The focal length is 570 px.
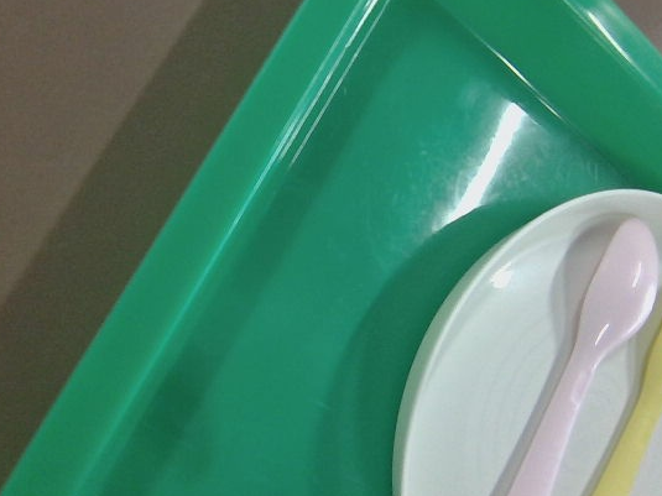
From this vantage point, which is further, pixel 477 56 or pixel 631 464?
pixel 631 464

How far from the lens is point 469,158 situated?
20.0 cm

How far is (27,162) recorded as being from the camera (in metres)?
0.150

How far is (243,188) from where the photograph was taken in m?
0.140

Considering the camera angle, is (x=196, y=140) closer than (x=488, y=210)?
Yes

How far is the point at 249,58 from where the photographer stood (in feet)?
0.559

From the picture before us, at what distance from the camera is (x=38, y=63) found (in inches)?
5.89

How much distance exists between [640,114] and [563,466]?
0.430 ft

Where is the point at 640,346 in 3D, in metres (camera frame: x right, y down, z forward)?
(0.122, 0.039, 0.226)

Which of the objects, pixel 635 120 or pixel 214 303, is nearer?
pixel 214 303

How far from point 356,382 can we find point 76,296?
0.292 feet

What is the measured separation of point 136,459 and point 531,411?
135 mm

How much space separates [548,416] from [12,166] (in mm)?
191

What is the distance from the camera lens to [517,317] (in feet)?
0.669

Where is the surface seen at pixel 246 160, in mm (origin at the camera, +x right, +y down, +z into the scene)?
(-20, -21, 140)

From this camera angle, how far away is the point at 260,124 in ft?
0.461

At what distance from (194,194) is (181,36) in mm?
56

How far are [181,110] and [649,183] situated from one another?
18.0 centimetres

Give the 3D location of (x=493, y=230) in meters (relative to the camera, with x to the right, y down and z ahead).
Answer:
(0.058, -0.006, 0.205)

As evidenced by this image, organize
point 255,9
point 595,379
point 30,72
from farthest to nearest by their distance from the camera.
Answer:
point 595,379, point 255,9, point 30,72

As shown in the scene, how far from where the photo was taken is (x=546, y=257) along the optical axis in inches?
8.14

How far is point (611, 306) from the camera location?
0.697 ft

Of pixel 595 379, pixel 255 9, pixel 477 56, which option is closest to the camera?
pixel 255 9
